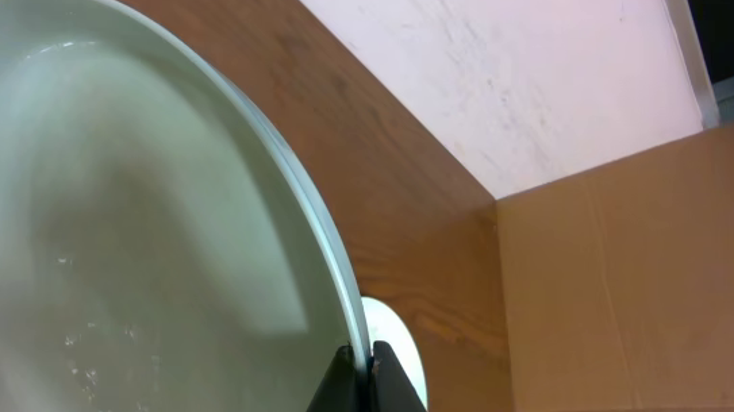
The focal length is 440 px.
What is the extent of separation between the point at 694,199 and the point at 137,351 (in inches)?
30.72

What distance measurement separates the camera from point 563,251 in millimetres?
761

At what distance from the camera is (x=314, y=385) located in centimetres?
10.9

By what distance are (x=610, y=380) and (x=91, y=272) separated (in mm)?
691

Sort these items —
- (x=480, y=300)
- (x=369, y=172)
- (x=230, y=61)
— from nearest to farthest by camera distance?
(x=230, y=61) < (x=369, y=172) < (x=480, y=300)

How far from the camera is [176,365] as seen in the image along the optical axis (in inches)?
5.15

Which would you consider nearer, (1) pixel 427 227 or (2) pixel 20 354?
(2) pixel 20 354

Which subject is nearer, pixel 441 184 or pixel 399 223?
pixel 399 223

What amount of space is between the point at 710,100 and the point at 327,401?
2.705 feet

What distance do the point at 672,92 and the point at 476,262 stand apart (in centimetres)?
38.9

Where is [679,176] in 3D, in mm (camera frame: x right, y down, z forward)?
(490, -46, 700)

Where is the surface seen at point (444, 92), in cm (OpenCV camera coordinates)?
(12.2, -18.1, 70.9)

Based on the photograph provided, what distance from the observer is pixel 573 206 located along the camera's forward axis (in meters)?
0.789

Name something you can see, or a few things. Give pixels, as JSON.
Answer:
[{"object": "mint-white plate", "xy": [127, 247]}]

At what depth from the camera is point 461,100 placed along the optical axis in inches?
28.34

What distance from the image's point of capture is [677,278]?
632mm

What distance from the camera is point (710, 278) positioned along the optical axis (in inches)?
23.92

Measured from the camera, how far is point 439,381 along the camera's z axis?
0.552 metres
